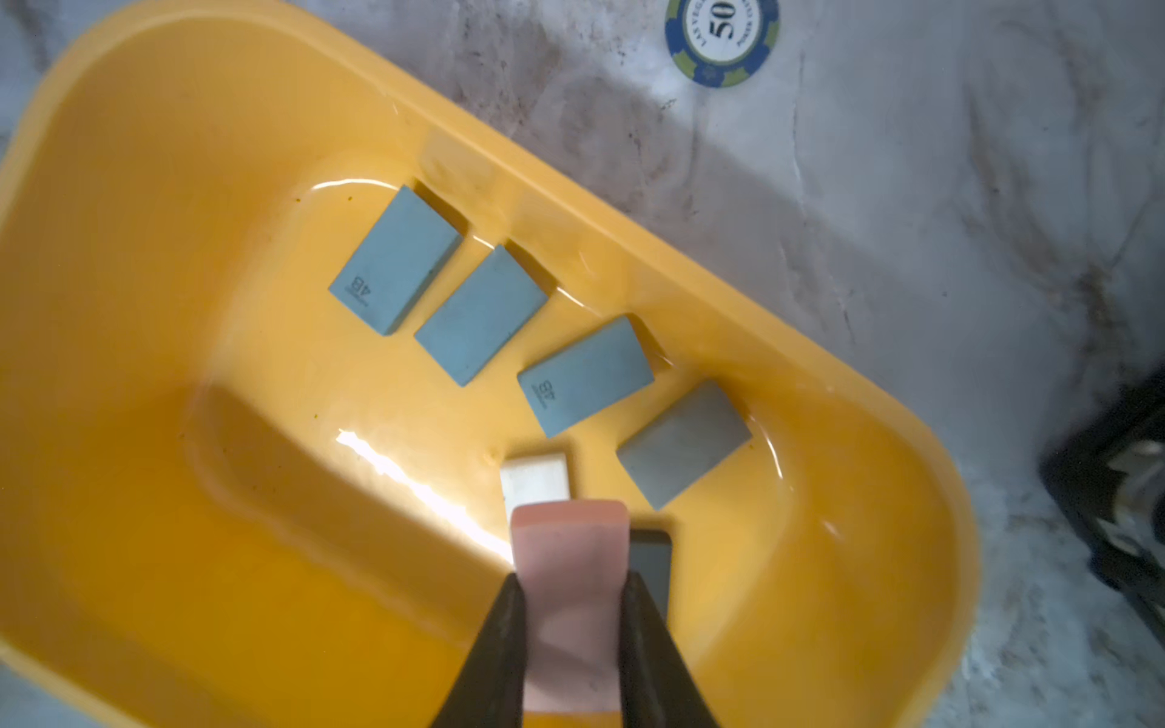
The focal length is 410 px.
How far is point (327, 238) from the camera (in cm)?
15.2
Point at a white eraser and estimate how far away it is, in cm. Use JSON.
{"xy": [536, 481], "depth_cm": 14.9}
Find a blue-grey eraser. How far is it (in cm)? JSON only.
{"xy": [406, 249], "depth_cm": 14.2}
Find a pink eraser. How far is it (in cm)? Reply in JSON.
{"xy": [568, 537], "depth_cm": 8.3}
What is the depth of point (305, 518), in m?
0.162
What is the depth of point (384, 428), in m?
0.158
